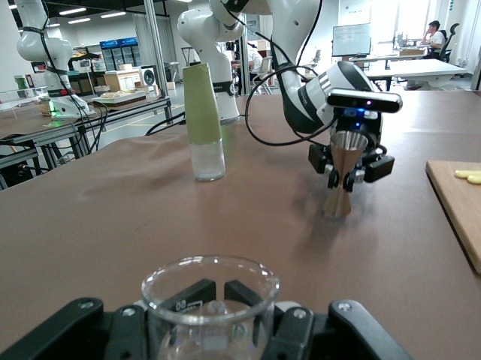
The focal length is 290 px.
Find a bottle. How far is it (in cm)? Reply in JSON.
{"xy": [201, 105], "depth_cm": 57.0}
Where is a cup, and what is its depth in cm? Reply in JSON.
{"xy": [222, 320], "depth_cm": 10.2}
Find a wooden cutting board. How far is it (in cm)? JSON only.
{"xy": [460, 196], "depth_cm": 45.2}
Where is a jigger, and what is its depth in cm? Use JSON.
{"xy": [348, 144], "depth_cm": 35.2}
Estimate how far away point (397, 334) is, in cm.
26.7
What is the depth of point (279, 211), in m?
0.490
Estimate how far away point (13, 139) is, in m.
1.248
